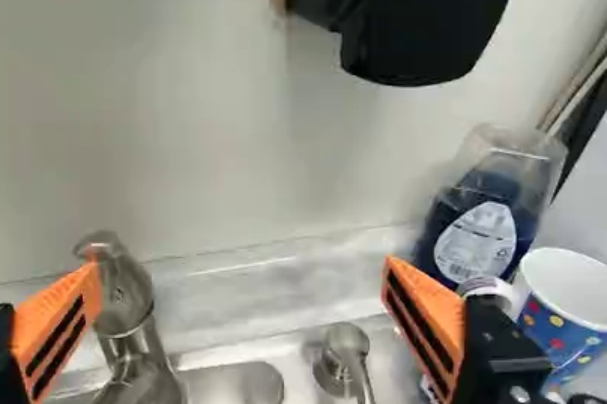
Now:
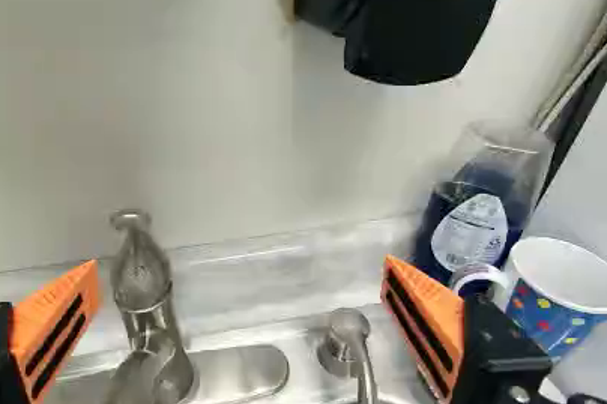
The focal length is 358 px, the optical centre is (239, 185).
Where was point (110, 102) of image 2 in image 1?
[85, 105]
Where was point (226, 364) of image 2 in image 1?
[216, 384]
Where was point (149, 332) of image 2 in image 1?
[129, 358]
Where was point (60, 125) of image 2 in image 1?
[31, 130]
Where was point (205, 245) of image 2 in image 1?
[193, 256]
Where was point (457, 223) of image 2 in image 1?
[462, 232]
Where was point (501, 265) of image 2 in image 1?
[509, 277]
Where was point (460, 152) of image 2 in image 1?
[465, 157]
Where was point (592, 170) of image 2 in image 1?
[606, 176]
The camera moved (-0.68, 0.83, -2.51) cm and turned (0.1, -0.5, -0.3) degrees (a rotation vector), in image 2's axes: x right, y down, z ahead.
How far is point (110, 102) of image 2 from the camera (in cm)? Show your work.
In image 1: (85, 105)
Lens distortion: small
Corrected for the turn = (85, 105) rotated by (-0.1, 0.5, 0.3) degrees = (89, 105)
Disparity in x = 89 - 110 = -21 px
Pixels from centre = 89 - 239 = -150 px
Depth = (focal length · move right - pixels from centre · move ahead) / disparity = (358 · (-0.68) - (-150) · (-2.51)) / (-21) = (-243.44 - 376.5) / (-21) = -619.94 / (-21) = 29.5 cm
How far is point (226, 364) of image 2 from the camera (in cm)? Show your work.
In image 1: (216, 384)
Lens distortion: small
Corrected for the turn = (216, 384) rotated by (-0.1, 0.5, 0.3) degrees = (218, 385)
Disparity in y = 385 - 364 = 21 px
Pixels from centre = 385 - 185 = 200 px
Depth = (focal length · move down - pixels from centre · move ahead) / disparity = (358 · 0.83 - 200 · (-2.51)) / 21 = (297.14 - (-502)) / 21 = 799.14 / 21 = 38.1 cm
